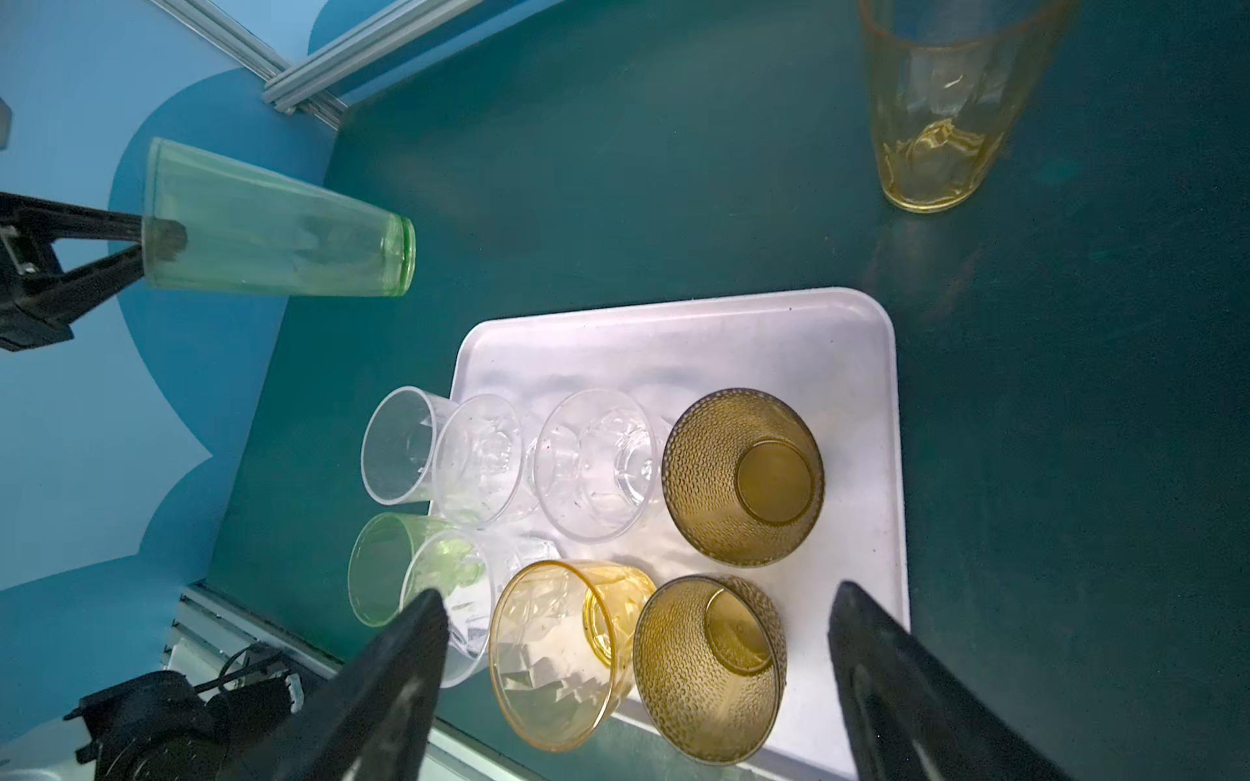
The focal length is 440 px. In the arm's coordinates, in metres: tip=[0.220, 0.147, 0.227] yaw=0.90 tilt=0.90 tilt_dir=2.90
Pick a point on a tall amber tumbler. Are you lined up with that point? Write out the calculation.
Tall amber tumbler: pixel (957, 55)
Where the gripper would land if lowered straight down: (784, 563)
Gap right in the image ≈ 0.108 m
Gap up in the image ≈ 0.193 m
Image right, in the arm's axes = (cos(yaw), sin(yaw)) = (cos(0.90), sin(0.90)) = (0.622, 0.783)
Image up, in the arm's axes = (-sin(yaw), cos(yaw)) = (-0.783, 0.622)
Move = gap right × image right + gap up × image up = 0.108 × (0.622, 0.783) + 0.193 × (-0.783, 0.622) = (-0.084, 0.205) m
Goal = tip + move = (0.220, 0.147) + (-0.084, 0.205) = (0.136, 0.352) m
Distance to move = √((-0.084)² + 0.205²) = 0.222 m
Lined up (within 0.02 m)? 0.222 ≥ 0.02, so no
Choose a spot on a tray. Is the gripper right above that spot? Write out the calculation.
Tray: pixel (805, 345)
Where the gripper would land if lowered straight down: (784, 563)
Gap right in the image ≈ 0.028 m
Gap up in the image ≈ 0.132 m
Image right, in the arm's axes = (cos(yaw), sin(yaw)) = (cos(0.90), sin(0.90)) = (0.622, 0.783)
Image up, in the arm's axes = (-sin(yaw), cos(yaw)) = (-0.783, 0.622)
Move = gap right × image right + gap up × image up = 0.028 × (0.622, 0.783) + 0.132 × (-0.783, 0.622) = (-0.086, 0.104) m
Goal = tip + move = (0.220, 0.147) + (-0.086, 0.104) = (0.134, 0.251) m
Distance to move = √((-0.086)² + 0.104²) = 0.135 m
Lined up (within 0.02 m)? 0.135 ≥ 0.02, so no
